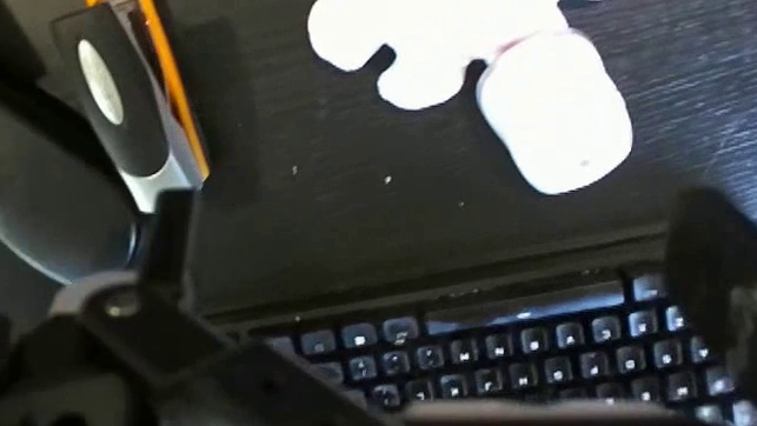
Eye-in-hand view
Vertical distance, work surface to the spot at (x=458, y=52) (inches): 0.6
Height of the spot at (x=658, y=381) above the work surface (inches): 1.5
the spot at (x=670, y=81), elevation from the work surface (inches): 0.0
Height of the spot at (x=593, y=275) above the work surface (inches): 1.0
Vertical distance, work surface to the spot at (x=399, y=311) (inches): 0.9
